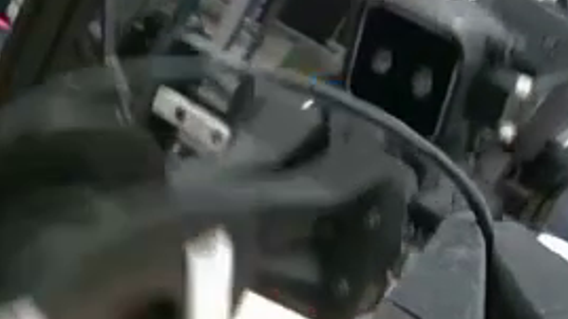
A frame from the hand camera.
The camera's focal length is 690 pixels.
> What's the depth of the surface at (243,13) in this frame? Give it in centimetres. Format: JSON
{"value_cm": 236.5}
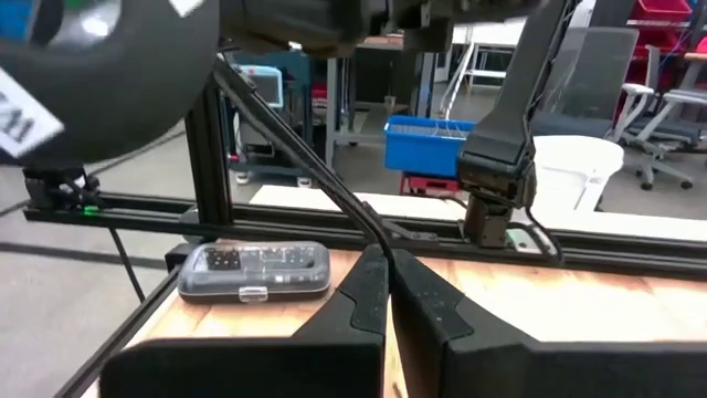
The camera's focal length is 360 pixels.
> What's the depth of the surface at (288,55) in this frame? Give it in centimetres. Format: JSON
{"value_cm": 205.1}
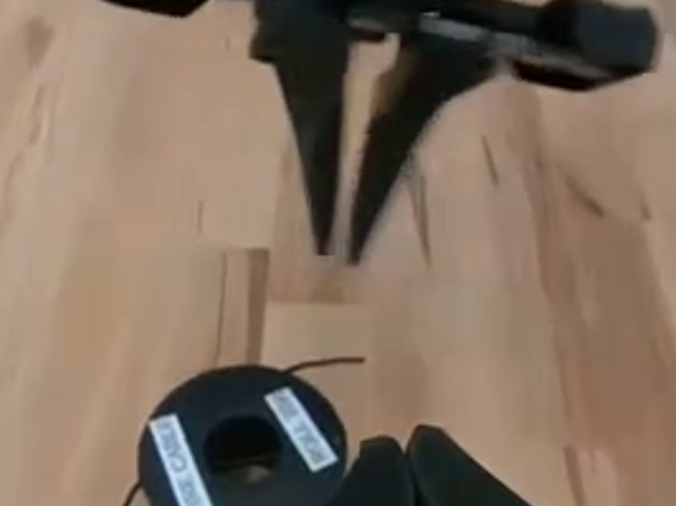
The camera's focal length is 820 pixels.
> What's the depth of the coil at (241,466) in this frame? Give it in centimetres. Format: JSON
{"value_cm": 26.5}
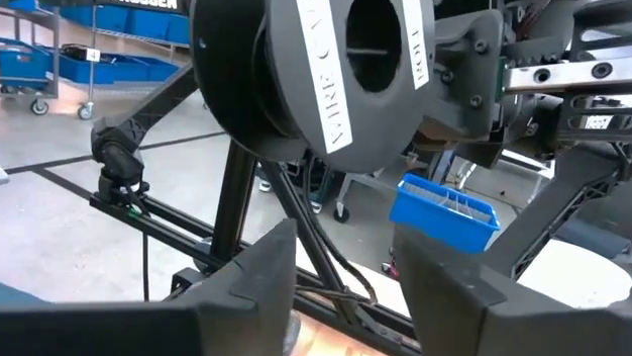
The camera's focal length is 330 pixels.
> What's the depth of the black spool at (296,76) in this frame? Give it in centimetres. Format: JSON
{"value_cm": 6.5}
